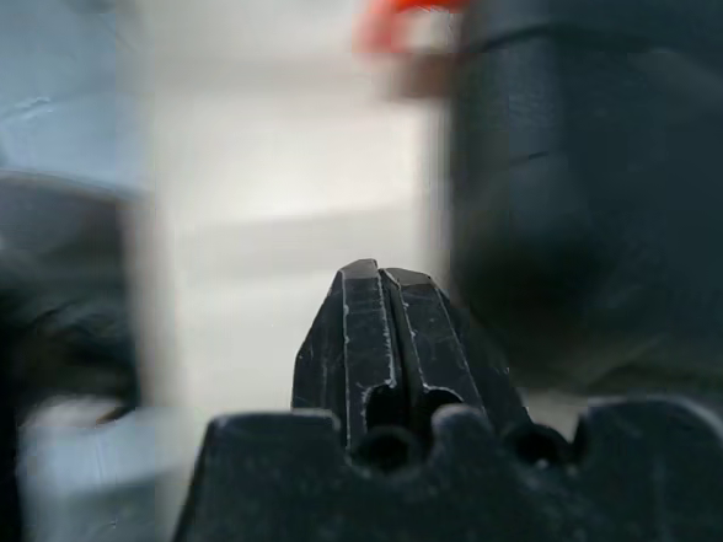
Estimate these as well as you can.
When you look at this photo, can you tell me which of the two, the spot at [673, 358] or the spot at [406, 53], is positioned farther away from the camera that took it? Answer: The spot at [406, 53]
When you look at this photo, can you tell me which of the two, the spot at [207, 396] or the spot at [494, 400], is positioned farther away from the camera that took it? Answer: The spot at [207, 396]
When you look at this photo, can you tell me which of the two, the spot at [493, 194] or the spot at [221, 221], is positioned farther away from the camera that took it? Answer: The spot at [221, 221]
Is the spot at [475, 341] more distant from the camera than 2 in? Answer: Yes
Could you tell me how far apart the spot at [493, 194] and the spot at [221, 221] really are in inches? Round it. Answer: Roughly 3 in
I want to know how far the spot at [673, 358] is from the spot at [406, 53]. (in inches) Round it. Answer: Roughly 5 in
